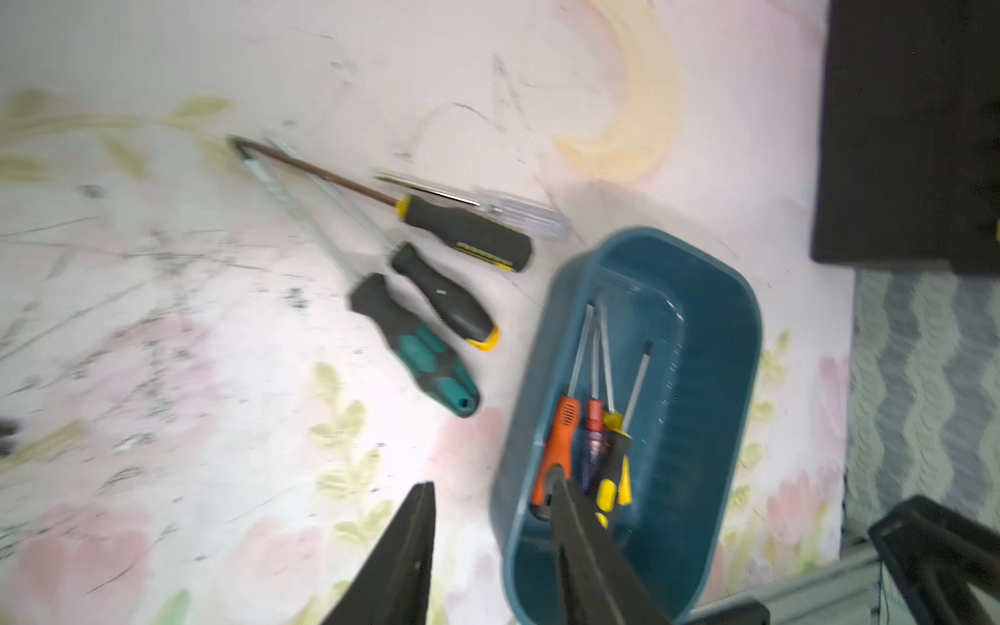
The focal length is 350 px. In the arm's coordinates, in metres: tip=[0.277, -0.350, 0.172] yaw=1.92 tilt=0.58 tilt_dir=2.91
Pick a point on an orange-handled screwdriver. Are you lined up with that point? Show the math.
Orange-handled screwdriver: pixel (557, 459)
Going straight down, the gripper lands at: (423, 393)
Error right in the image ≈ 0.098 m
Error up in the image ≈ -0.054 m
Image right, in the arm's axes = (cos(yaw), sin(yaw)) = (cos(1.92), sin(1.92)) = (-0.342, 0.940)
Image up, in the arm's axes = (-sin(yaw), cos(yaw)) = (-0.940, -0.342)
Move = error right × image right + error up × image up = 0.098 × (-0.342, 0.940) + (-0.054) × (-0.940, -0.342) = (0.017, 0.111) m
New position = tip + move = (0.277, -0.350) + (0.017, 0.111) = (0.294, -0.239) m
Length of the move = √(0.017² + 0.111²) = 0.112 m
Lined up (within 0.02 m)? 0.112 ≥ 0.02, so no
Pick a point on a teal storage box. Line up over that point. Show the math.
Teal storage box: pixel (678, 300)
Going straight down, the gripper lands at: (423, 393)
Error right in the image ≈ 0.215 m
Error up in the image ≈ 0.056 m
Image right, in the arm's axes = (cos(yaw), sin(yaw)) = (cos(1.92), sin(1.92)) = (-0.342, 0.940)
Image up, in the arm's axes = (-sin(yaw), cos(yaw)) = (-0.940, -0.342)
Move = error right × image right + error up × image up = 0.215 × (-0.342, 0.940) + 0.056 × (-0.940, -0.342) = (-0.126, 0.183) m
New position = tip + move = (0.277, -0.350) + (-0.126, 0.183) = (0.151, -0.167) m
Length of the move = √((-0.126)² + 0.183²) = 0.222 m
Lined up before the move (within 0.02 m)? 0.222 ≥ 0.02, so no
